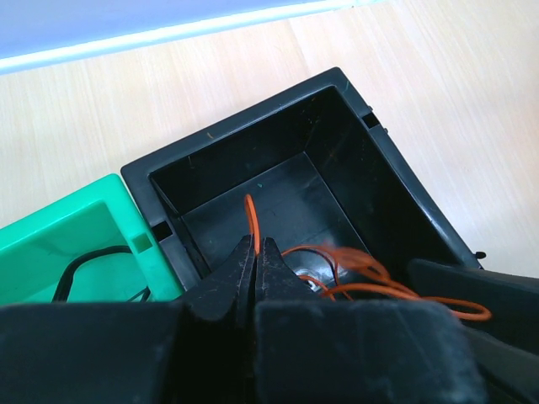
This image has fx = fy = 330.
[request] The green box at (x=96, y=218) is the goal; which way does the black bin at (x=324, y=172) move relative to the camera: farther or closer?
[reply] closer
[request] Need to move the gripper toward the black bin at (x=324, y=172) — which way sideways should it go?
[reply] right
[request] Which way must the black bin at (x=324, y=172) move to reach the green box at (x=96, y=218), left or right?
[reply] left
